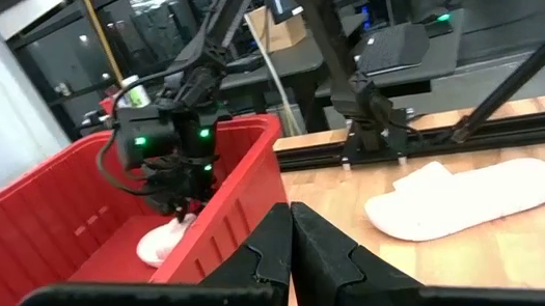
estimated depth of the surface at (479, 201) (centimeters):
50.4
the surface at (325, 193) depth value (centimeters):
65.2
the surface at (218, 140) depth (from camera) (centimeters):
55.0
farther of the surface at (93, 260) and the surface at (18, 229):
surface at (93, 260)
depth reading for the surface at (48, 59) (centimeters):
448.6
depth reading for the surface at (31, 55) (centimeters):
448.1
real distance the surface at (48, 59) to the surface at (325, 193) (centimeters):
517.3
